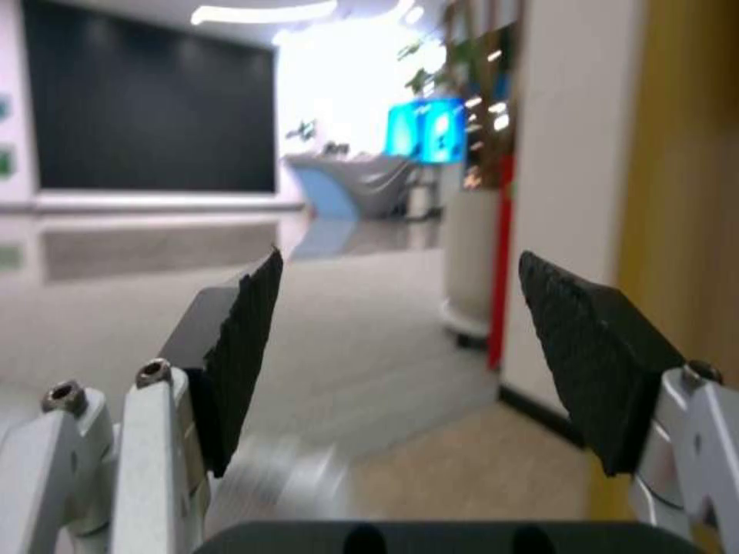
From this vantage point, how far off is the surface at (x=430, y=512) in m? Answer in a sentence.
The surface at (x=430, y=512) has a depth from the camera of 0.681 metres.

